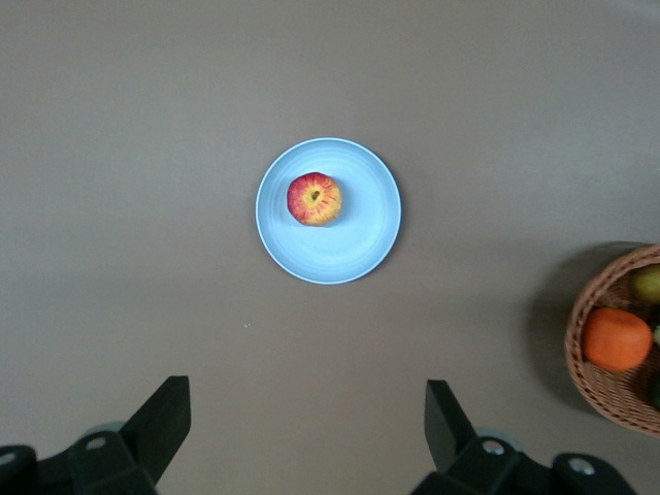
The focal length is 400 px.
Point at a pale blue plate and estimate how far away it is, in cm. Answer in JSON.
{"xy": [355, 248], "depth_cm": 56.2}
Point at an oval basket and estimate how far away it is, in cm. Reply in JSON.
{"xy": [599, 382], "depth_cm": 52.2}
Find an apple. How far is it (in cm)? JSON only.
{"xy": [314, 199], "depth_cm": 50.5}
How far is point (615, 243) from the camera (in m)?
0.531
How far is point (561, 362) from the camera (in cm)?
55.9
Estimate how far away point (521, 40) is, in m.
0.514
